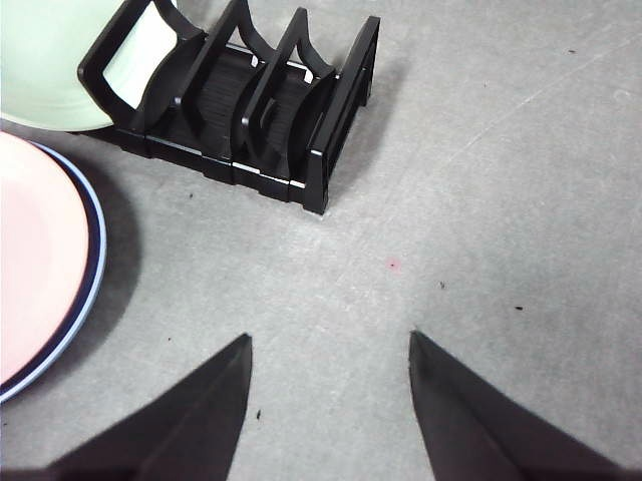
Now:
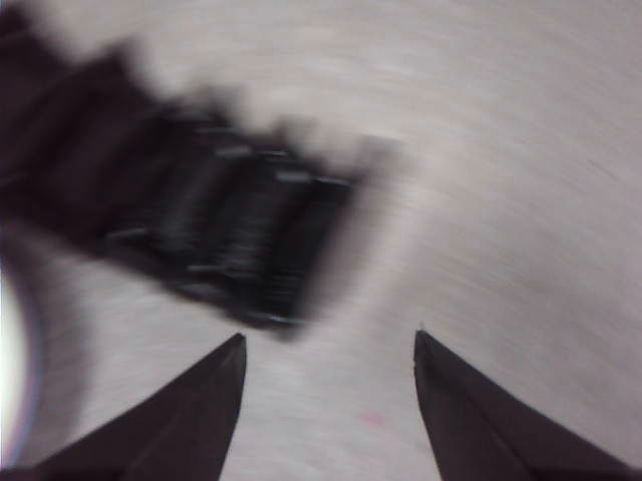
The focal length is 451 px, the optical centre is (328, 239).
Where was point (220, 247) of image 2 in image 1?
[246, 131]
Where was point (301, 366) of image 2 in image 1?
[327, 231]
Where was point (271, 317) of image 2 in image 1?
[296, 184]
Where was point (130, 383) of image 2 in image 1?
[180, 254]
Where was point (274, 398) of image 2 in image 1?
[306, 258]
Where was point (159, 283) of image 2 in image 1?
[198, 173]
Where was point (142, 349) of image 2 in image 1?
[188, 227]
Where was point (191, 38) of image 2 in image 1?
out of view
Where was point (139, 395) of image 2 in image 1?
[189, 263]
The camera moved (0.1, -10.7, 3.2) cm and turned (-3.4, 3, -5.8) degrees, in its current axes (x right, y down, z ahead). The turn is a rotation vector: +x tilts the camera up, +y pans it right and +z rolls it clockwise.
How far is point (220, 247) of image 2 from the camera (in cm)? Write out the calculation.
In image 1: (246, 131)
Lens distortion: small
Without the rotation = (246, 131) rotated by (3.4, -3, 5.8) degrees = (233, 92)
Disparity in y = 92 - 247 = -155 px
Pixels from centre = 92 - 239 = -147 px
Depth = (focal length * move down - pixels from centre * move ahead) / disparity = (451 * (-10.7) - (-147) * 3.2) / (-155) = (-4825.7 - (-470.4)) / (-155) = -4355.3 / (-155) = 28.1 cm
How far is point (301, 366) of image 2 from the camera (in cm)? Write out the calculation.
In image 1: (327, 231)
Lens distortion: small
Without the rotation = (327, 231) rotated by (3.4, -3, 5.8) degrees = (306, 203)
Disparity in y = 203 - 366 = -163 px
Pixels from centre = 203 - 239 = -36 px
Depth = (focal length * move down - pixels from centre * move ahead) / disparity = (451 * (-10.7) - (-36) * 3.2) / (-163) = (-4825.7 - (-115.2)) / (-163) = -4710.5 / (-163) = 28.9 cm
